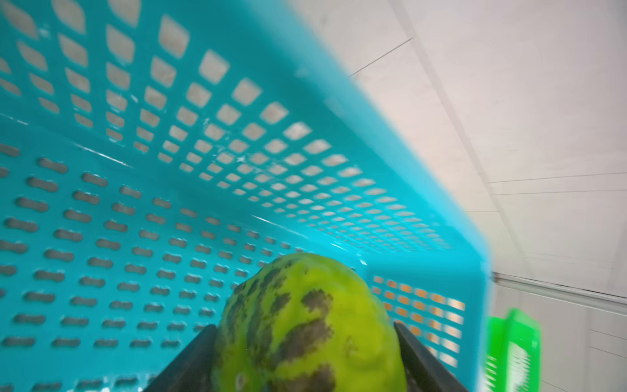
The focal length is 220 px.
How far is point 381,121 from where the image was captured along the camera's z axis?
8.5 cm

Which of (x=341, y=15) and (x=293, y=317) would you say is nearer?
(x=293, y=317)

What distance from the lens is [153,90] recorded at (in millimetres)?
74

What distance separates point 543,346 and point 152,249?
874 mm

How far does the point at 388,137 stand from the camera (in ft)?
0.291

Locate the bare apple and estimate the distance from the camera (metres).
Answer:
[309, 322], 0.062 metres

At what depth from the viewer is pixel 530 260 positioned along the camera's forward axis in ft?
1.588

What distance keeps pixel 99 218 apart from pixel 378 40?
0.223 metres

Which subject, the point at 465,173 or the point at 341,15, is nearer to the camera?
the point at 341,15

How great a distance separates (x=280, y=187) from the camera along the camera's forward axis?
0.411 ft

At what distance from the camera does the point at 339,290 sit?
6.9cm

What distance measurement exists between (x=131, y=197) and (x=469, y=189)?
41.2 centimetres

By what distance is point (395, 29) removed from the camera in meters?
0.173

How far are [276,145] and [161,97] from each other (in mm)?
43

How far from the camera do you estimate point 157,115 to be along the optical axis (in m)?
0.085

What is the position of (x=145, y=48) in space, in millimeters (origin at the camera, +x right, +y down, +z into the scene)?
(-44, -41, 61)

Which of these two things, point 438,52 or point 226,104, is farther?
point 438,52

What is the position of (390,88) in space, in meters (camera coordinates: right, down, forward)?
(0.086, -0.110, 0.218)
